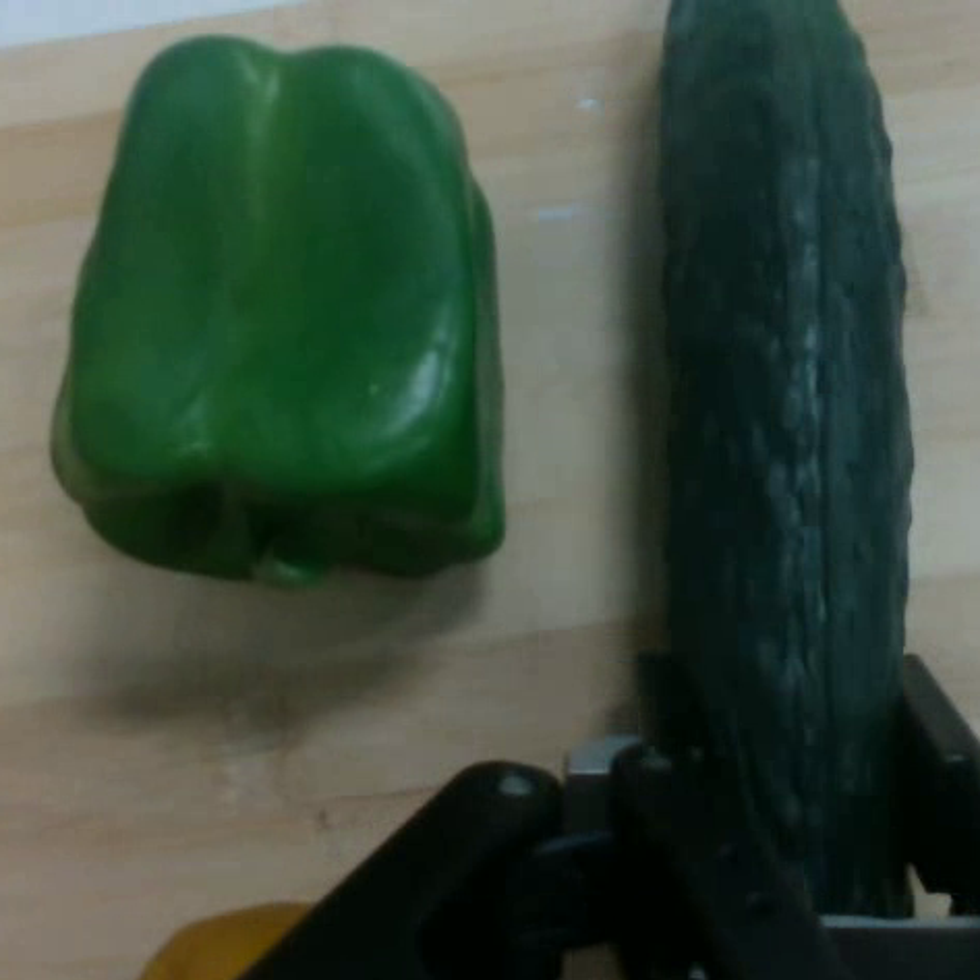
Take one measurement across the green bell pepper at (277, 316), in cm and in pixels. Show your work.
True size: about 7.7 cm
Endpoints: (277, 50), (277, 583)
Size in the image = 583 - 50 = 533 px
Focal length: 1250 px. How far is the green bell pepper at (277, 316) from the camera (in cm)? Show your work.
Distance from the camera = focal length * true size / size in the image = 1250 * 7.7 / 533 = 18.1 cm
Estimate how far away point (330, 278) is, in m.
0.17
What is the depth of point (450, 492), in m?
0.17
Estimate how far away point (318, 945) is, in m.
0.10
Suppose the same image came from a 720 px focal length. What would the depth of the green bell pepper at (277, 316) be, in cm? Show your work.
Distance from the camera = focal length * true size / size in the image = 720 * 7.7 / 533 = 10.4 cm
